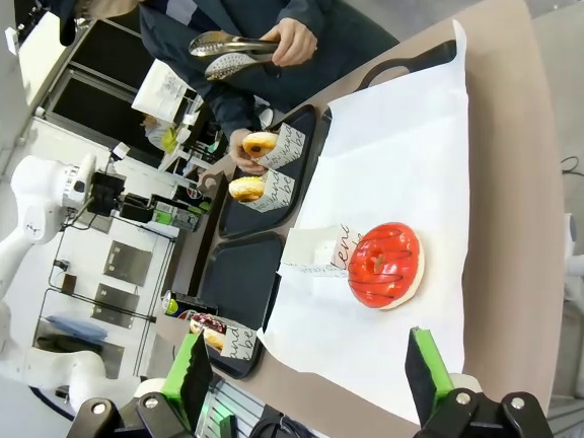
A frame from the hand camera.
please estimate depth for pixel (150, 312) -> 4179 mm.
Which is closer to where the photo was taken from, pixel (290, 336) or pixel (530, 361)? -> Pixel (530, 361).
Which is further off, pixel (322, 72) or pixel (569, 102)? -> Pixel (569, 102).
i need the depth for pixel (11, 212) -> 3273 mm.
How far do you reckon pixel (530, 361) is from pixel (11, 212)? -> 4521 mm.
